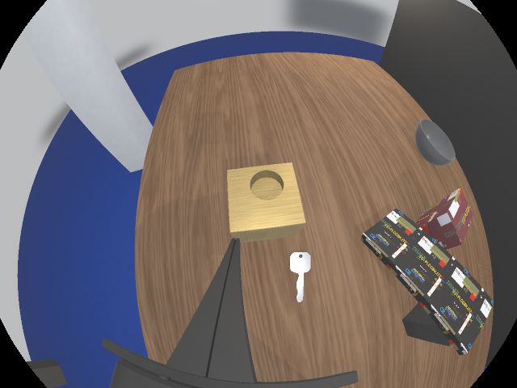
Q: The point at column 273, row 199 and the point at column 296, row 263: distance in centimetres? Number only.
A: 7.8
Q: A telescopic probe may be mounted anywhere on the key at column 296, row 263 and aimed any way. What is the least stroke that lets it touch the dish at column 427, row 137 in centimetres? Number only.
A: 28.5
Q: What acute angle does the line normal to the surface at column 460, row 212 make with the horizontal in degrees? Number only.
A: 90
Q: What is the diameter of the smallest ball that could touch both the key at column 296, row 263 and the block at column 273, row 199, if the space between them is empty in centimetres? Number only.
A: 1.9
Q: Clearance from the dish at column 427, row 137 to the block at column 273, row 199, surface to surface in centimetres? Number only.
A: 27.0
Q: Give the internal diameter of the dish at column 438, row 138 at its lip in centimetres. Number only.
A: 9.9
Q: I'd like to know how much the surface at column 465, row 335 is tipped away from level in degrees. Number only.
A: 31
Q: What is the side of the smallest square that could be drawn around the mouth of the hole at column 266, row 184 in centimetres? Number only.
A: 3.1
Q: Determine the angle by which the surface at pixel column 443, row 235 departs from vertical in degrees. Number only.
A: 0
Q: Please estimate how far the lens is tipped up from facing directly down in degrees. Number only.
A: 25
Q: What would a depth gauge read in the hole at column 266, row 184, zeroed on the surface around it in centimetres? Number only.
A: 1.4
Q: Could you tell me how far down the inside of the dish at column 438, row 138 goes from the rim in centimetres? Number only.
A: 3.8
